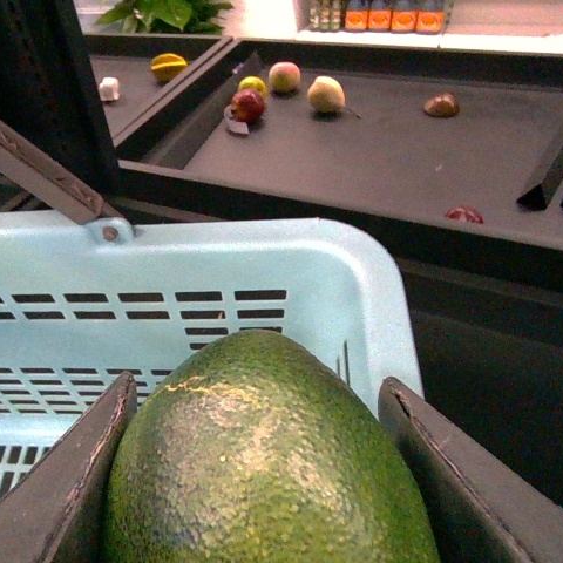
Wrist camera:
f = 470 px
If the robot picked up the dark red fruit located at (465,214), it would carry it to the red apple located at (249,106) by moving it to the left in the frame.
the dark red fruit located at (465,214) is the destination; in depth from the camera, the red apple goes closer
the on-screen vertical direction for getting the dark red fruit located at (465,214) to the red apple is up
